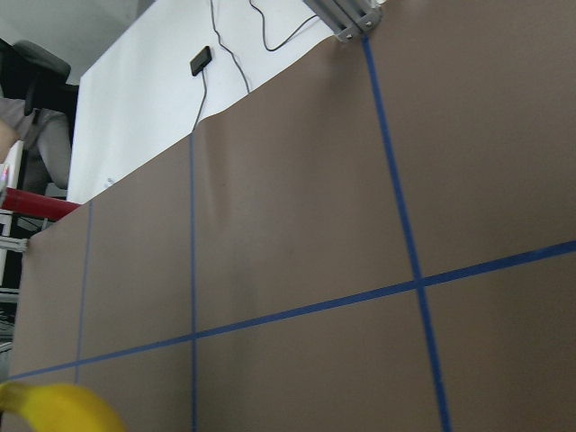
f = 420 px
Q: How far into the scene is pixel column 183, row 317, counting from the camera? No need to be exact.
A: ~729 mm
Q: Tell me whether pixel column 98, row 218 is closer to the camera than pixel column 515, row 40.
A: No
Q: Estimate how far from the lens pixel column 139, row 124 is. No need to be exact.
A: ~1224 mm
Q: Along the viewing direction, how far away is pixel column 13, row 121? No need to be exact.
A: ~2230 mm
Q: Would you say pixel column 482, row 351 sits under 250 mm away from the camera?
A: No
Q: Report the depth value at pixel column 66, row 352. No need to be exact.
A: ~968 mm
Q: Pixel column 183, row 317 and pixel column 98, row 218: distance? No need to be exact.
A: ~435 mm
